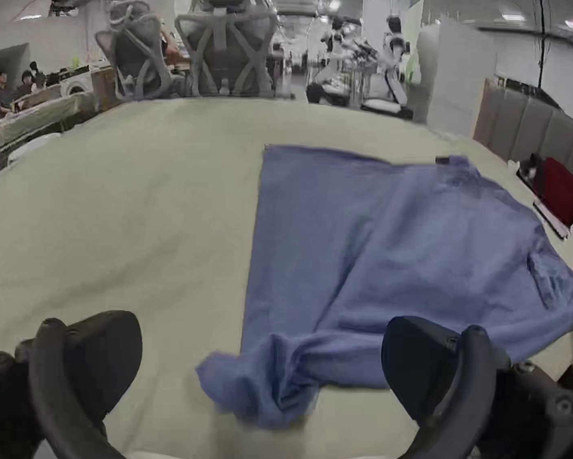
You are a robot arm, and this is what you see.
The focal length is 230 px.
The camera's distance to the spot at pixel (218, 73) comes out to 0.995 m.
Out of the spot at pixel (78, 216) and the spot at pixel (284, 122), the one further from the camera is the spot at pixel (284, 122).
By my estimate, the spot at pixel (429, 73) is 2.335 m from the camera.
